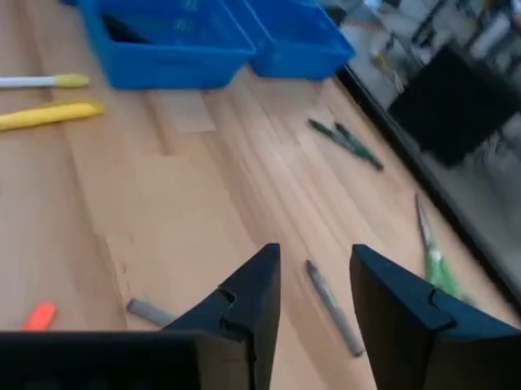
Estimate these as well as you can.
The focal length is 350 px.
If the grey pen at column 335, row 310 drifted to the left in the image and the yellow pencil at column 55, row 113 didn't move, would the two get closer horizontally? Yes
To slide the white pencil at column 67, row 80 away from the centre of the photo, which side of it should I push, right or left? Right
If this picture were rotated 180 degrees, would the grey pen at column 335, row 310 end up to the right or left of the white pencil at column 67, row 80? Left
